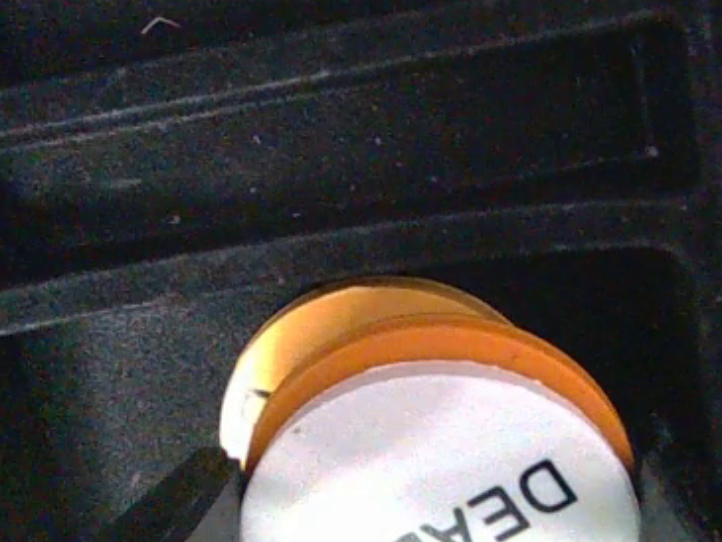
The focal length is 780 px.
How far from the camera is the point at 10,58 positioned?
10.6 centimetres

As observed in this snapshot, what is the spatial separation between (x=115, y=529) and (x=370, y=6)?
0.213ft

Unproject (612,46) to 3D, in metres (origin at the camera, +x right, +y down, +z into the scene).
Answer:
(0.031, -0.028, 0.092)

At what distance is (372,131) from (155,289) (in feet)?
0.111

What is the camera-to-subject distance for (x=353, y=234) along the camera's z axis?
0.093 meters

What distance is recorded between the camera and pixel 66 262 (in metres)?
0.106

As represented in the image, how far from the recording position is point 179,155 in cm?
10.6

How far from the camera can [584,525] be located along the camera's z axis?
88 mm

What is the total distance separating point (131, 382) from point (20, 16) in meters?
0.053

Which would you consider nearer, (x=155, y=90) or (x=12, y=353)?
(x=155, y=90)

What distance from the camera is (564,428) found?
0.084 metres

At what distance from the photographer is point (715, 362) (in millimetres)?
83

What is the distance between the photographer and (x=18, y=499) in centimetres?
11.4

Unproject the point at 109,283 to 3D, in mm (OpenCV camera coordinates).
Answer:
(-31, 1, 100)

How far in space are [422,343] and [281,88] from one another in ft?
0.111

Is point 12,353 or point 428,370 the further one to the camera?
point 12,353

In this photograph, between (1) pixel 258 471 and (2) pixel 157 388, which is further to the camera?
(2) pixel 157 388

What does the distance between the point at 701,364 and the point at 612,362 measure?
0.020 meters

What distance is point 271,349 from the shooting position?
106 millimetres

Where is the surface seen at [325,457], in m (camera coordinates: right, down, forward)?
(-0.004, 0.021, 0.089)
